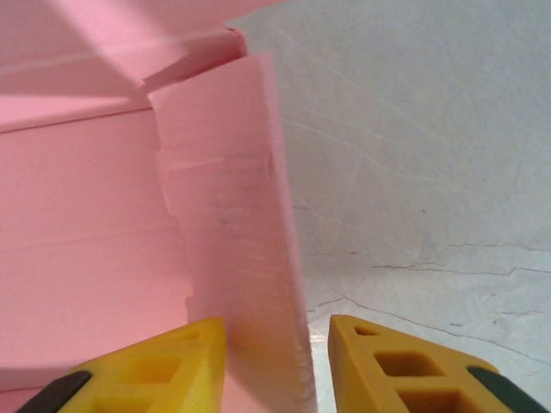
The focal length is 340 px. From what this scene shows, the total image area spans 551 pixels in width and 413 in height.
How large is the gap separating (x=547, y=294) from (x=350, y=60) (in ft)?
0.361

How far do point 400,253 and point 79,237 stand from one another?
118mm

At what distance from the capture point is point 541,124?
113 mm

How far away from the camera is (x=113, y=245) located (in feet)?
0.409

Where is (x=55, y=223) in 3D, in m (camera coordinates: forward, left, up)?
(0.125, 0.080, -0.006)

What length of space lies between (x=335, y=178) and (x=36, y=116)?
103 mm

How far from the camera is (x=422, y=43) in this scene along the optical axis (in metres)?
0.110

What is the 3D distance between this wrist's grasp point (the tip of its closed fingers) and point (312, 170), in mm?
56

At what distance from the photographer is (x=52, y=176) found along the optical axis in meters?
0.122

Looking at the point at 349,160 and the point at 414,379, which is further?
the point at 349,160

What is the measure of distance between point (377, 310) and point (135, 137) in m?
0.108

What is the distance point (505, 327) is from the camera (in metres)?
0.125

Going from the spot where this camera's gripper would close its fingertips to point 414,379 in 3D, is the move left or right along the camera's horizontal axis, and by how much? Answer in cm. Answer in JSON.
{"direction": "right", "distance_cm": 2.4}

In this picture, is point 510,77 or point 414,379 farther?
point 510,77

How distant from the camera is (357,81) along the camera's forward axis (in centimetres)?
11.3

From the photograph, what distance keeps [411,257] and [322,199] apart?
1.53 inches

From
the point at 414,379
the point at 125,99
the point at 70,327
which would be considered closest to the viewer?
the point at 414,379

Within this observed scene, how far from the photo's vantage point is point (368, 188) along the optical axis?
0.389 feet

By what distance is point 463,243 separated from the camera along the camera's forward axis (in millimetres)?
120

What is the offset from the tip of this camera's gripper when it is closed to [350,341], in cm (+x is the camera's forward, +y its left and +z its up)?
(-1.9, -1.6, 0.6)

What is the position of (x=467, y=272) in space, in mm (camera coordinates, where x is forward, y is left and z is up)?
(122, -71, -24)

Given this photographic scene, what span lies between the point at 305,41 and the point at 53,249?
118mm

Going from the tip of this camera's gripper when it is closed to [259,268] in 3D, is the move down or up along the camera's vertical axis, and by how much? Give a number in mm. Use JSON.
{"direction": "up", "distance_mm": 19}

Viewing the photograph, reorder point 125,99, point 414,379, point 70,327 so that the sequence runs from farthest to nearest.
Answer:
point 70,327 > point 125,99 > point 414,379

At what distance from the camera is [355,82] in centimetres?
11.3

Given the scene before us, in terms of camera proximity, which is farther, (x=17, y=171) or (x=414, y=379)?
(x=17, y=171)

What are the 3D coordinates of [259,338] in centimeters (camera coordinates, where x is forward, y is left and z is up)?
(9.0, 0.3, -3.5)
